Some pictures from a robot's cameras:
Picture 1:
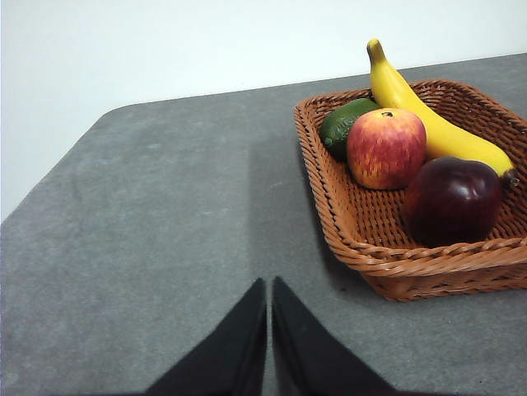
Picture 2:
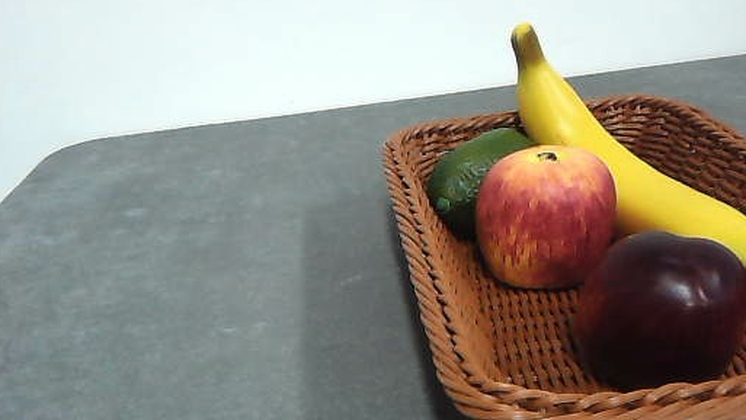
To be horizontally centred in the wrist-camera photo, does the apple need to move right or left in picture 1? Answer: left
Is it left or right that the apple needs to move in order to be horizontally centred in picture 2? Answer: left
